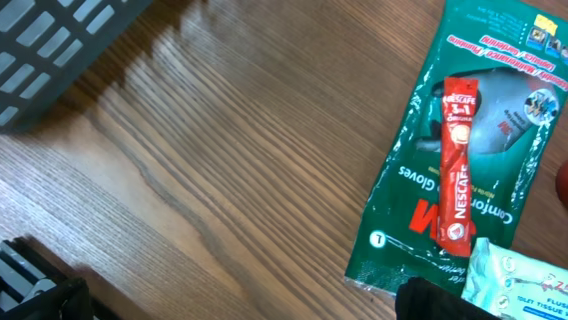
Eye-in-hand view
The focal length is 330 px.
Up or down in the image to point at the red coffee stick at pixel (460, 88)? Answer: up
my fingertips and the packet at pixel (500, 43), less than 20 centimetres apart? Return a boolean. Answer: false
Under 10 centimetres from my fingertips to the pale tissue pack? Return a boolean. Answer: false
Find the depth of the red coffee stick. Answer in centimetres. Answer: about 28.4 centimetres
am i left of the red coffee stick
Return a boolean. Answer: true
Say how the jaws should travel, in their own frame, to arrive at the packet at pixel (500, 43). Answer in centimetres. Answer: right by 22.5 centimetres / up by 5.6 centimetres / forward by 24.2 centimetres
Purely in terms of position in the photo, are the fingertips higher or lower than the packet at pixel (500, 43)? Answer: lower
